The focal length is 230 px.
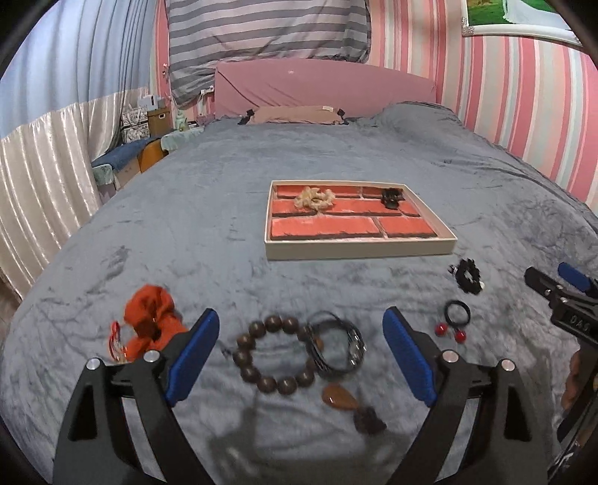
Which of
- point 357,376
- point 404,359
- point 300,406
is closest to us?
point 404,359

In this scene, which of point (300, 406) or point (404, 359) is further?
point (300, 406)

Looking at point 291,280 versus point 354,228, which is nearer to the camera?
point 291,280

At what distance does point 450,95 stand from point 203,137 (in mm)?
2010

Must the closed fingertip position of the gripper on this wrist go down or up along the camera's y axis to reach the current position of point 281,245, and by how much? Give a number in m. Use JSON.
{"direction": "up", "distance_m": 0.034}

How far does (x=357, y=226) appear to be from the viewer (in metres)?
0.426

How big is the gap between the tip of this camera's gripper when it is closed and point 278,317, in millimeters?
131

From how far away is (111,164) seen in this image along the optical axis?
113.9 cm

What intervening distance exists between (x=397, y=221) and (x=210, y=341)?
0.434 meters

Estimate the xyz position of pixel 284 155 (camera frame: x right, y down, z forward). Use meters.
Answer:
(-0.057, -0.325, 0.790)

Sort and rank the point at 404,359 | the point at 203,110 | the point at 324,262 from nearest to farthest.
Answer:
the point at 404,359
the point at 324,262
the point at 203,110

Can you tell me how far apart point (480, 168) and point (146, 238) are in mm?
1061

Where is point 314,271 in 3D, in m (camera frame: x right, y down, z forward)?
(0.021, 0.038, 0.325)

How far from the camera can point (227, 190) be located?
21.72 inches

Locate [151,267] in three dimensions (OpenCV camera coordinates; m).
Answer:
(-0.244, 0.037, 0.319)

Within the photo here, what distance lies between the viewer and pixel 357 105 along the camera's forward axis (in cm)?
164.8

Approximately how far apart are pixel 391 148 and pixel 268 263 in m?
0.945

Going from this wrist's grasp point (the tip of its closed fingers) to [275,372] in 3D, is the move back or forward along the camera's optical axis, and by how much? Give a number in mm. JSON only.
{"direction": "forward", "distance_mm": 80}

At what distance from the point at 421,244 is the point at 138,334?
0.417 metres

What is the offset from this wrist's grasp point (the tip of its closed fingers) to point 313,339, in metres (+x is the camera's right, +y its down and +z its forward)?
(0.014, 0.061, 0.088)

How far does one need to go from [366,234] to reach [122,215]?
571mm

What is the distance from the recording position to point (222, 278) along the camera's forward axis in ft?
1.027

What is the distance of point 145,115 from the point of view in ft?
4.709

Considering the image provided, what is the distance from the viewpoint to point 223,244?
1.227 feet

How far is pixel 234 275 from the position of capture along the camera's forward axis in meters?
0.318

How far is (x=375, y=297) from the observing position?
287 millimetres

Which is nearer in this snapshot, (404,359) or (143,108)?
(404,359)
